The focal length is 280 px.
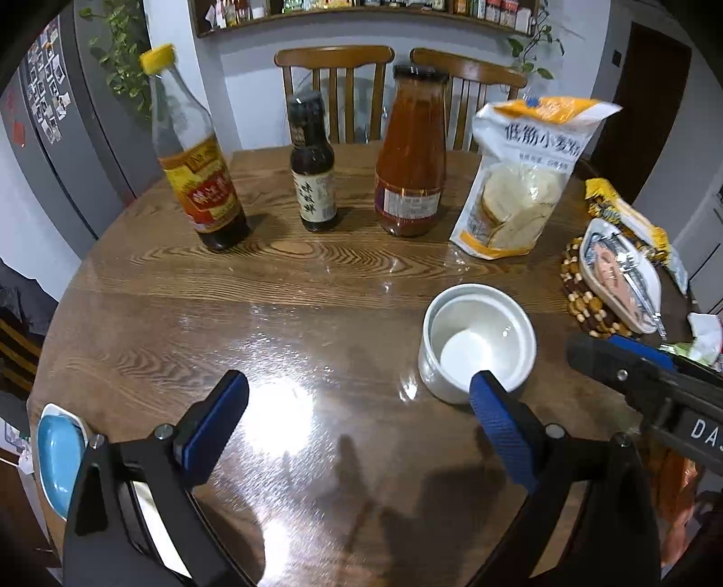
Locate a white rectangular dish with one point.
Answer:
(618, 274)

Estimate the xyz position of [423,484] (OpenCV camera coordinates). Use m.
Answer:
(0.047, 0.145, 0.174)

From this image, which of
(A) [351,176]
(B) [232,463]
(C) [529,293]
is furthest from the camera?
(A) [351,176]

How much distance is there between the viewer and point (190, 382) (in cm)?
21.6

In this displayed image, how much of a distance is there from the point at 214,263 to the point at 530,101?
0.374 meters

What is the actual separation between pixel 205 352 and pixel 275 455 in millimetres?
119

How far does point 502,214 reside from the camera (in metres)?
0.235

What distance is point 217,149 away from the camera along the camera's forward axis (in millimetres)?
216

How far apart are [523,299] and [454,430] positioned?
16.0 cm

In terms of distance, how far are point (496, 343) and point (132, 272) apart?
447 millimetres

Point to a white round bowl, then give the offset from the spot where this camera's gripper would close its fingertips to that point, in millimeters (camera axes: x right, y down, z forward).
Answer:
[479,343], offset (100, 6, 89)

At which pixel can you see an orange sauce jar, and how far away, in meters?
[410, 159], 0.227 meters

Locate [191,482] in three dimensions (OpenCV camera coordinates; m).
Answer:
(-0.052, 0.057, 0.058)

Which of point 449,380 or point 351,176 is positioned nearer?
point 449,380

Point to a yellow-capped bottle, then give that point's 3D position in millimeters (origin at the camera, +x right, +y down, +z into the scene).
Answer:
(194,171), at (-158, -117, 205)

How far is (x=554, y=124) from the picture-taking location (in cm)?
17.2

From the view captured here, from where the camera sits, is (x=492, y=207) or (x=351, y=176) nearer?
(x=492, y=207)

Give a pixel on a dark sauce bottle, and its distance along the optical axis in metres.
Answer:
(312,166), 0.242 metres

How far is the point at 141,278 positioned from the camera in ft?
0.931

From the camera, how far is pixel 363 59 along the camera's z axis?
2.333 ft

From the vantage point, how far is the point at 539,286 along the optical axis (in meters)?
0.274

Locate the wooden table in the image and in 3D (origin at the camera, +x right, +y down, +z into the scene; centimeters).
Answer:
(316, 279), at (-4.7, -1.6, 27.8)

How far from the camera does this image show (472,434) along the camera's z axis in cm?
19.4
